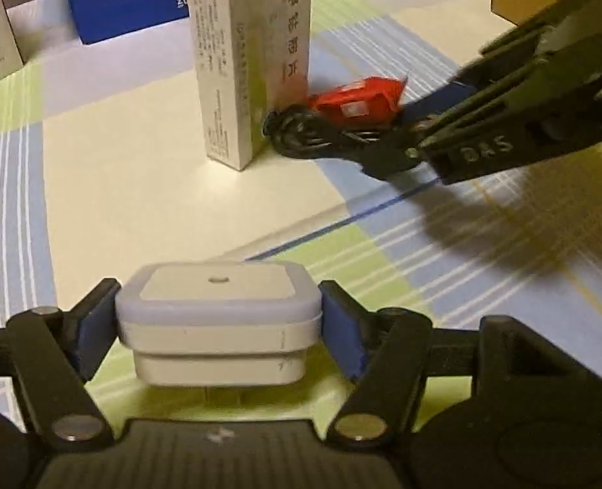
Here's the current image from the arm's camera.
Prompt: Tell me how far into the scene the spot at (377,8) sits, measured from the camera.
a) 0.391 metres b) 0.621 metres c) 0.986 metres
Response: a

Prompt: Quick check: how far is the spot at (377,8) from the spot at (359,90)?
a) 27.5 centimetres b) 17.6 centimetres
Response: b

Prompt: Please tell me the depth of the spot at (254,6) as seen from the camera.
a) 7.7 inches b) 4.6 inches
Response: a

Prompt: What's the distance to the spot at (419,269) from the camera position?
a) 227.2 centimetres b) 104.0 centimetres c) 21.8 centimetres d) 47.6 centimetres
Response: c

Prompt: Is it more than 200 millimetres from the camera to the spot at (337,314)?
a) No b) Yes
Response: a

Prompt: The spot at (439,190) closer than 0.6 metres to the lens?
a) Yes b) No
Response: a

